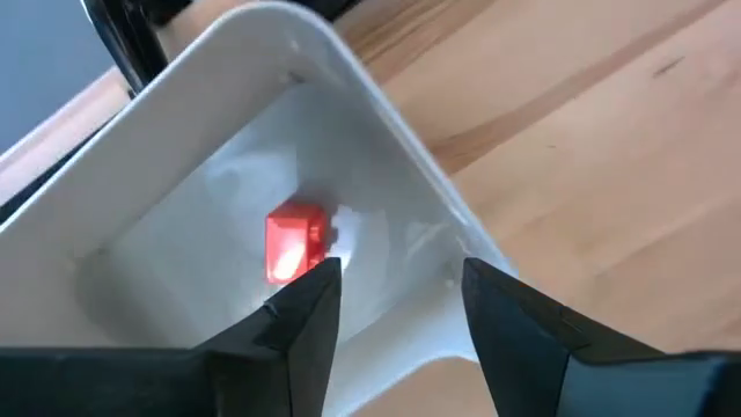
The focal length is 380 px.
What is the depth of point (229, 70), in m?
0.13
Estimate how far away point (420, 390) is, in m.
0.22
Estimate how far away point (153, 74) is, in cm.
16.0
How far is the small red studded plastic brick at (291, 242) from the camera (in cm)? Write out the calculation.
Physical span ≈ 2.8 cm
Opposite edges: (265, 241), (324, 245)
Apparent span = √((324 − 265)² + (245 − 241)²) = 59 px
Depth = focal length × physical span / apparent span = 380 × 2.8 / 59 = 18.0 cm
